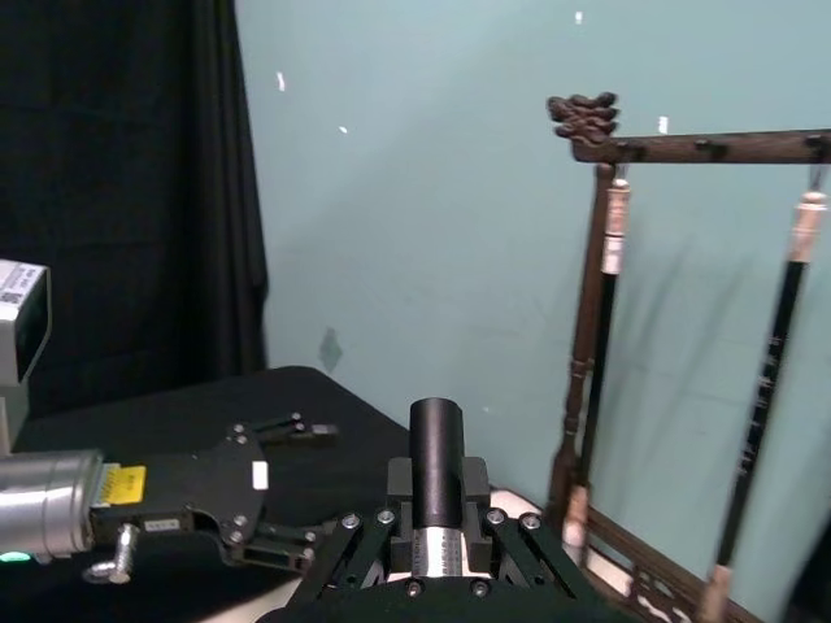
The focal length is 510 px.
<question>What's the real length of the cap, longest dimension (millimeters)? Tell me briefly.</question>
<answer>Around 40 millimetres long.</answer>
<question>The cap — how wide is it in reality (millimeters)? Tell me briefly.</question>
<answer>Maybe 16 millimetres.</answer>
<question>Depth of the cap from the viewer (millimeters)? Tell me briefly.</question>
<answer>Roughly 162 millimetres from the viewpoint.</answer>
